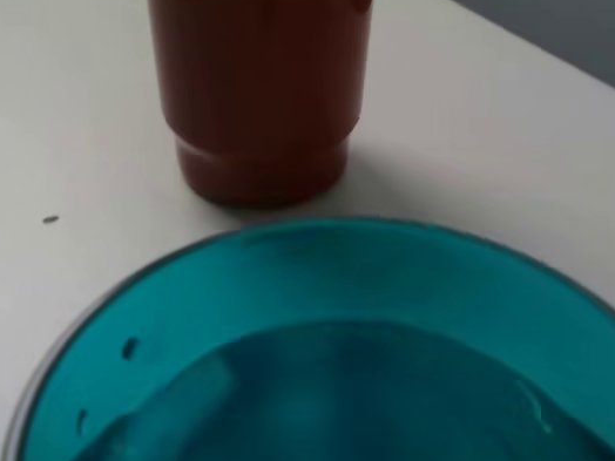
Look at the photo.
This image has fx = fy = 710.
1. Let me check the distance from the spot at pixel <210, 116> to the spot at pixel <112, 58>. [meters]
0.135 m
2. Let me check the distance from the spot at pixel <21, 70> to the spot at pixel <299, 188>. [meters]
0.162 m
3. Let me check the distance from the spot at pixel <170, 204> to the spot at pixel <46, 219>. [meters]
0.045 m
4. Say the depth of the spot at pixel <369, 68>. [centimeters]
36.3 cm
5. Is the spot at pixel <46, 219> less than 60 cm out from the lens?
yes
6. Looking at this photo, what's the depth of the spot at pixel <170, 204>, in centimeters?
27.6 cm
